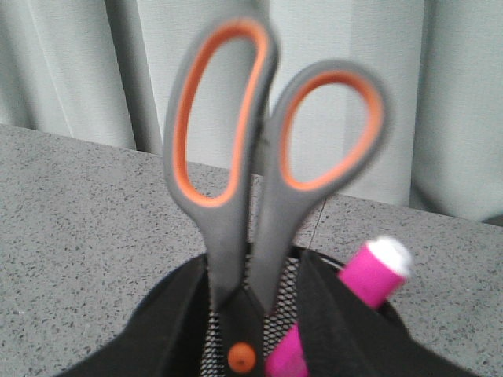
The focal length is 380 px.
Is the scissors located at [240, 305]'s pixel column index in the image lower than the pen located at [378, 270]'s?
Yes.
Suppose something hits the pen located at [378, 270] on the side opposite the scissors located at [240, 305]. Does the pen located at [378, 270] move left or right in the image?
Left.
